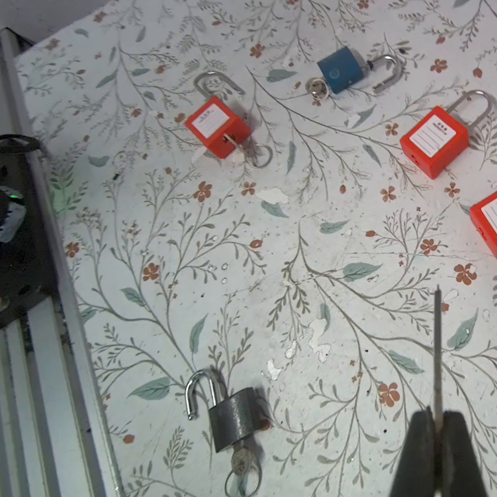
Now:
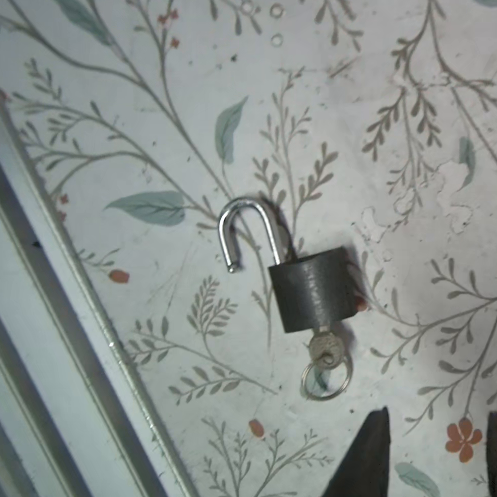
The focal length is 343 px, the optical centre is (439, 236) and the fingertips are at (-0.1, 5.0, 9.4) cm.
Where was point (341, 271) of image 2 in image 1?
[248, 401]
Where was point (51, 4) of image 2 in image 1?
[121, 294]
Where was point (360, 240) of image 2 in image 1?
[266, 381]
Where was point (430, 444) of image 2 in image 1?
out of view
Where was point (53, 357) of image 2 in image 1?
out of view
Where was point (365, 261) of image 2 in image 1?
[269, 394]
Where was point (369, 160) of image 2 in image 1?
[270, 331]
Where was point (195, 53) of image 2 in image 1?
[183, 298]
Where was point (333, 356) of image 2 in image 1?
[244, 464]
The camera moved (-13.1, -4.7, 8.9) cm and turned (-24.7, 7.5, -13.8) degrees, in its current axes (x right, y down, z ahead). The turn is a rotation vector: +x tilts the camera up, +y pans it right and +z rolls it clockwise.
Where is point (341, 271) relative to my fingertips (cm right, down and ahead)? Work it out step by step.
In image 1: (248, 401)
Lens distortion: small
With the camera's turn undone = (248, 401) rotated by (24.7, -7.5, 13.8) degrees = (185, 195)
Disparity in x = 185 − 341 = -156 px
Pixels from centre = 185 − 439 = -254 px
Depth = (focal length × move right − pixels from centre × move ahead) ÷ disparity = (343 × (-13.1) − (-254) × 8.9) ÷ (-156) = (-4493.3 − (-2260.6)) ÷ (-156) = -2232.7 ÷ (-156) = 14.3 cm
Right of the camera = (x − centre x) × depth ÷ focal length = (341 − 439) × 14.3 ÷ 343 = -4.1 cm
Down from the camera = (y − centre y) × depth ÷ focal length = (271 − 236) × 14.3 ÷ 343 = 1.5 cm
From the fingertips = (right, down, depth) − fingertips = (-4.1, 1.5, 14.3) − (-0.1, 5.0, 9.4) = (-4.0, -3.5, 4.9) cm
Is that point where the fingertips would close? no
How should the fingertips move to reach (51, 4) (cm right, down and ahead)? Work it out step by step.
In image 1: (121, 294)
Lens distortion: small
With the camera's turn undone = (121, 294) rotated by (24.7, -7.5, 13.8) degrees = (8, 37)
Disparity in x = 8 − 51 = -43 px
Pixels from centre = 8 − 439 = -431 px
Depth = (focal length × move right − pixels from centre × move ahead) ÷ disparity = (343 × (-13.1) − (-431) × 8.9) ÷ (-43) = (-4493.3 − (-3835.9)) ÷ (-43) = -657.4 ÷ (-43) = 15.3 cm
Right of the camera ≈ -17.3 cm
Down from the camera ≈ -9.7 cm
From the fingertips = (right, down, depth) − fingertips = (-17.3, -9.7, 15.3) − (-0.1, 5.0, 9.4) = (-17.2, -14.7, 5.9) cm
Is that point where the fingertips would close? no
